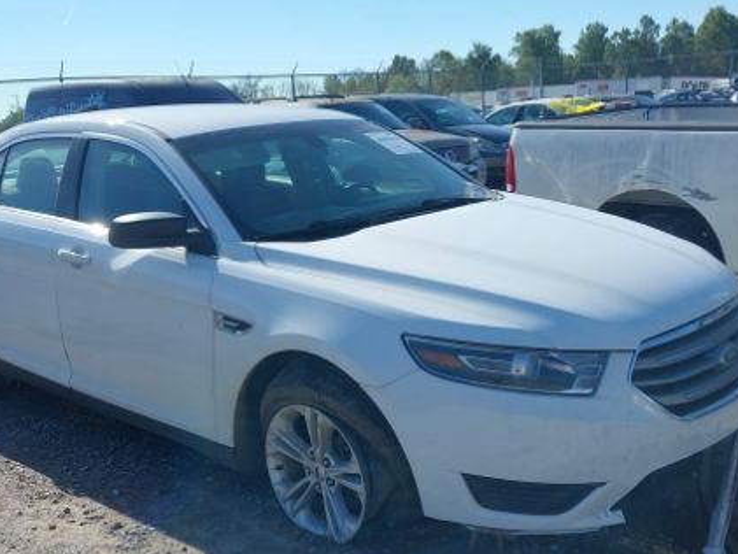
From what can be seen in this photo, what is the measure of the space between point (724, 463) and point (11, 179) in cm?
385

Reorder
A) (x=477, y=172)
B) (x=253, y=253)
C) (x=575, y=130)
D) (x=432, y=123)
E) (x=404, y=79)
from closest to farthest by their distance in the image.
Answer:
(x=253, y=253)
(x=575, y=130)
(x=477, y=172)
(x=432, y=123)
(x=404, y=79)

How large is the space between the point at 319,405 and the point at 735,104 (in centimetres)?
638

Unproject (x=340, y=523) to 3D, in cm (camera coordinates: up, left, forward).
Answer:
(-95, 11, 375)

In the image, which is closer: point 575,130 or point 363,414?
point 363,414

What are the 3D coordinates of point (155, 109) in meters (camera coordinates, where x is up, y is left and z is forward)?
(0.87, 1.11, 5.08)

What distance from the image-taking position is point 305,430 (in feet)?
12.6

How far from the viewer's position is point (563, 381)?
3.21 m

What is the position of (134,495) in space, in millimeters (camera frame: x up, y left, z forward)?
(-1005, 1083, 4429)

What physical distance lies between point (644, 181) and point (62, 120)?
3.83 meters

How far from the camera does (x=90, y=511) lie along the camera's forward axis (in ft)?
14.1

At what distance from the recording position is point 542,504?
129 inches

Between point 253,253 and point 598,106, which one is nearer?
point 253,253

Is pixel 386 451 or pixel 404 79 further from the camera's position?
pixel 404 79

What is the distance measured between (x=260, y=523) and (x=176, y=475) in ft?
2.28

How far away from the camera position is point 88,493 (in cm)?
449

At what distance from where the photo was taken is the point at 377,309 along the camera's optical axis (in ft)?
11.3

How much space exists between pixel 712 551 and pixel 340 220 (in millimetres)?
1977

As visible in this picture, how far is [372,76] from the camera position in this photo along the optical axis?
87.3ft

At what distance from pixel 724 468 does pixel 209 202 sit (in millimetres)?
2307

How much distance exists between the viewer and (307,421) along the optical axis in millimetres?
3729

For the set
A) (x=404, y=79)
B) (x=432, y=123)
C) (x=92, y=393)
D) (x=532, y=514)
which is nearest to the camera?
(x=532, y=514)

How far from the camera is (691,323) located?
11.5ft
